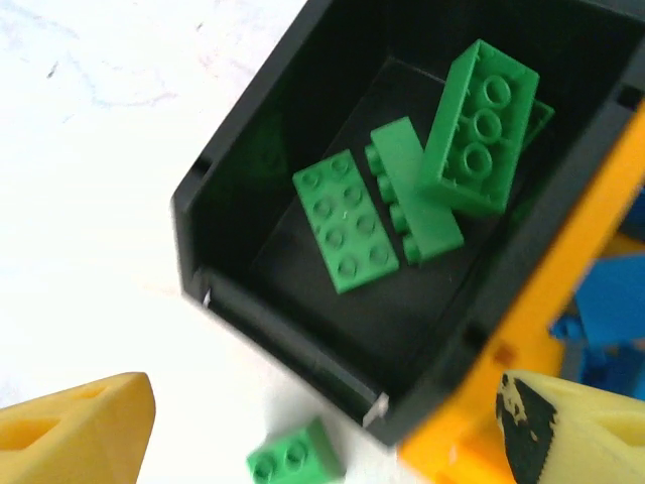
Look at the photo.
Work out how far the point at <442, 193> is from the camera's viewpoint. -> 6 inches
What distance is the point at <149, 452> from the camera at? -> 8 inches
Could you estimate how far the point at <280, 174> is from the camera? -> 8 inches
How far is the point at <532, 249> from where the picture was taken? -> 5 inches
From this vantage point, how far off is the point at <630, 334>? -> 6 inches
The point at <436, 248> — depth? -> 7 inches
